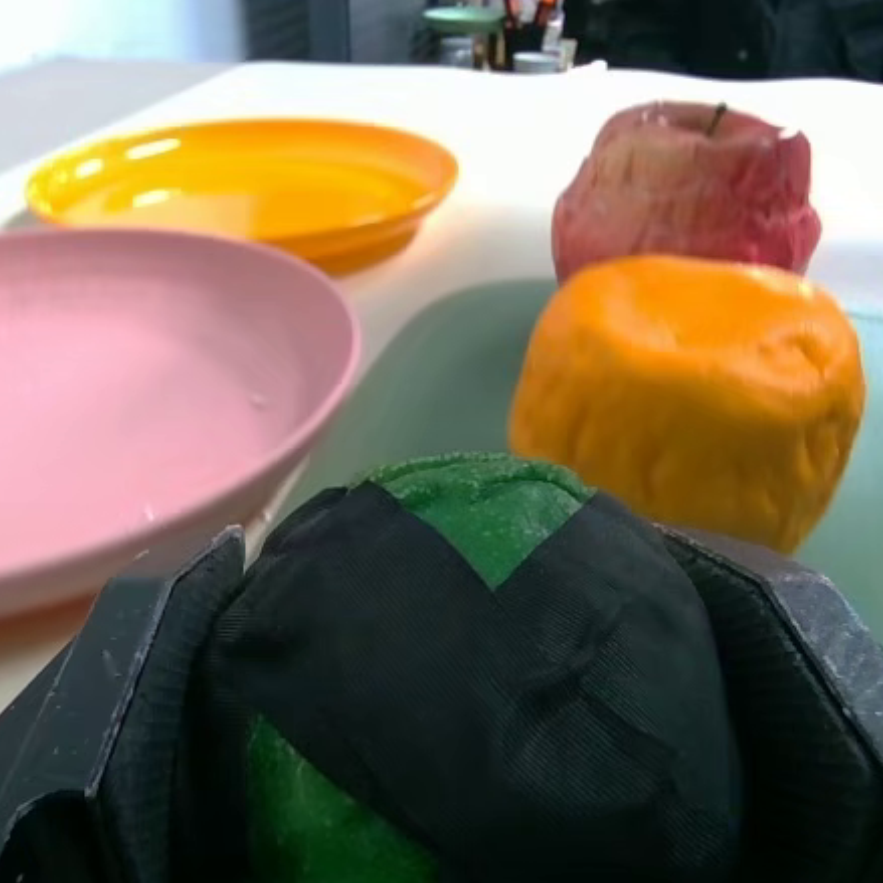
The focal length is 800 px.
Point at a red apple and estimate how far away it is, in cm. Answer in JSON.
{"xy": [680, 178], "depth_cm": 21.0}
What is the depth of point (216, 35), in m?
1.024
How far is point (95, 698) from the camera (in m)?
0.065
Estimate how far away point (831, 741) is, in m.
0.061
